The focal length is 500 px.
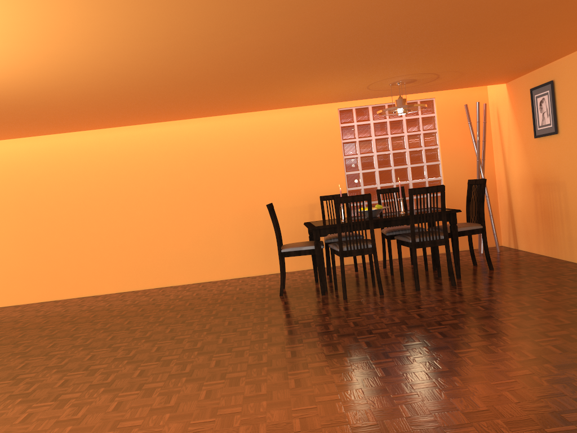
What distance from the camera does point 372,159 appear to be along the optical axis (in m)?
5.51

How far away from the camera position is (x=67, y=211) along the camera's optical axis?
5399mm

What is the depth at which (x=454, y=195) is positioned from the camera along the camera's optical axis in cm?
555

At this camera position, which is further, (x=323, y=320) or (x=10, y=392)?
(x=323, y=320)

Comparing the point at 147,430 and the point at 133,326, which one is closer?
the point at 147,430

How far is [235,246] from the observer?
5487mm

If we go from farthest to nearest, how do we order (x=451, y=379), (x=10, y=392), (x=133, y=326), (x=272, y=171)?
(x=272, y=171) > (x=133, y=326) > (x=10, y=392) > (x=451, y=379)

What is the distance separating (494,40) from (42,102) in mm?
3112

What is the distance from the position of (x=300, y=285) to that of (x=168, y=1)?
310 centimetres

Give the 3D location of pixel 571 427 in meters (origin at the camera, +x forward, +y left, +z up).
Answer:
(1.68, -0.95, -0.71)

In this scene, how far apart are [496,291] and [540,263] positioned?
1.08 m

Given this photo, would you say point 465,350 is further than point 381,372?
Yes

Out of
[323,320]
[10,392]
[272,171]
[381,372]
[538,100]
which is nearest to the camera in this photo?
[381,372]

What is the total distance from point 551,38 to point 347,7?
1869mm

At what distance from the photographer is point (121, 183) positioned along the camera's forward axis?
213 inches

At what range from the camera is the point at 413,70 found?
393 cm

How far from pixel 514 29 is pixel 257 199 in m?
3.12

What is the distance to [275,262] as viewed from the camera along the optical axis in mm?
5510

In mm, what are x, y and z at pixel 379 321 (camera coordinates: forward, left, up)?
(3199, -583, -669)

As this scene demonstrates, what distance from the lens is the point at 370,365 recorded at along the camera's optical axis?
2450 millimetres

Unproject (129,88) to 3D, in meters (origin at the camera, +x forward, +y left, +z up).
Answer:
(3.42, 1.09, 0.87)

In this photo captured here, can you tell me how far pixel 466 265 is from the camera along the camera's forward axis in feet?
15.4

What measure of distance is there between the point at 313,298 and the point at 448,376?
1924 millimetres
